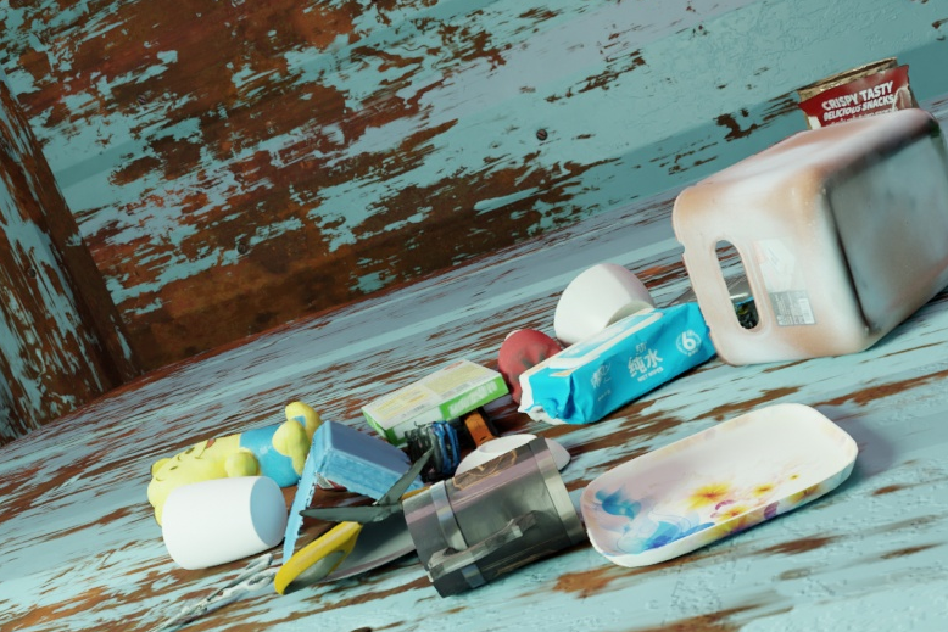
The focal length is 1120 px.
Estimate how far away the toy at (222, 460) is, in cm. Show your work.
Edges: (148, 499), (321, 423)
True span across the view ≈ 21.8 cm
Span in the image = sqrt((321 - 148)^2 + (499 - 423)^2) = 189 px
Distance = focal length * true span / span in the image = 1120 * 21.8 / 189 = 129.2 cm
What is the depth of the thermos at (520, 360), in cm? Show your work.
Edges: (559, 342), (512, 399)
True span across the view ≈ 8.5 cm
Span in the image = sqrt((559 - 512)^2 + (399 - 342)^2) = 74 px
Distance = focal length * true span / span in the image = 1120 * 8.5 / 74 = 128.6 cm
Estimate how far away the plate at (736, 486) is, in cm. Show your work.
Edges: (590, 542), (852, 436)
True span across the view ≈ 19.7 cm
Span in the image = sqrt((852 - 590)^2 + (542 - 436)^2) = 283 px
Distance = focal length * true span / span in the image = 1120 * 19.7 / 283 = 78.0 cm
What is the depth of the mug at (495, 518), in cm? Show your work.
Edges: (415, 550), (565, 485)
True span across the view ≈ 11.1 cm
Span in the image = sqrt((565 - 415)^2 + (550 - 485)^2) = 163 px
Distance = focal length * true span / span in the image = 1120 * 11.1 / 163 = 76.3 cm
